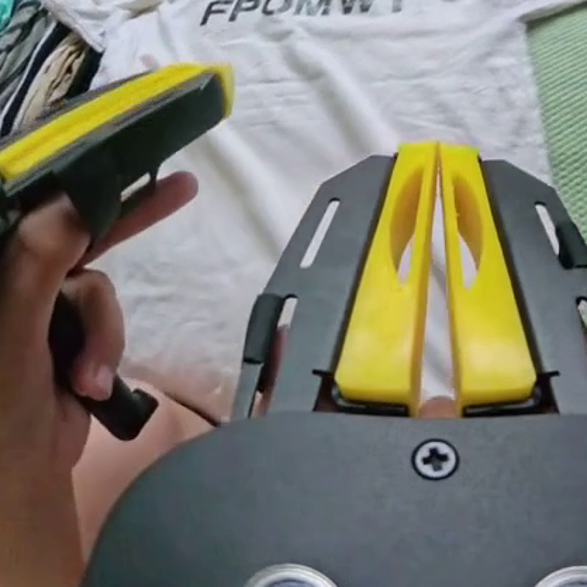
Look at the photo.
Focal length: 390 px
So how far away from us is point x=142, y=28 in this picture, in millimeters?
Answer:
approx. 488 millimeters
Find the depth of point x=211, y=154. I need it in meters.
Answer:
approx. 0.410 meters
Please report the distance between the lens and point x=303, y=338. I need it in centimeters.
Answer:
approx. 7.7 centimeters
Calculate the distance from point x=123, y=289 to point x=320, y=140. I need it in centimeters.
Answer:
approx. 26.6 centimeters
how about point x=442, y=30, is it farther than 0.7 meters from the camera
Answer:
nope
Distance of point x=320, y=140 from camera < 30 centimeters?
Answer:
nope
